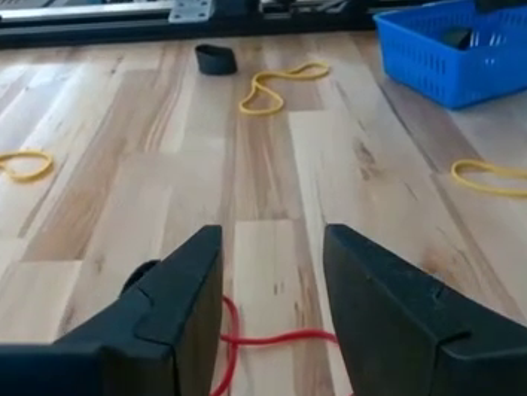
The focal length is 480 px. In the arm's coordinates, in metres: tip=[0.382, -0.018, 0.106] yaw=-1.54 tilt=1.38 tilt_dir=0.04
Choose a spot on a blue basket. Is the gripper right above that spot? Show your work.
Blue basket: at (524, 63)
Going straight down, the gripper lands: below the image
Error right in the image: about 0.227 m
Error up in the image: about 0.302 m
Image right, in the arm's axes = (cos(yaw), sin(yaw)) = (cos(-1.54), sin(-1.54)) = (0.031, -1.000)
Image up, in the arm's axes = (-sin(yaw), cos(yaw)) = (1.000, 0.031)
Move = error right * image right + error up * image up = 0.227 * (0.031, -1.000) + 0.302 * (1.000, 0.031) = (0.309, -0.218) m
New position = tip + move = (0.382, -0.018) + (0.309, -0.218) = (0.691, -0.236) m
Distance to move = sqrt(0.309^2 + (-0.218)^2) = 0.378 m
Lined up (within 0.02 m)? 0.378 >= 0.02, so no
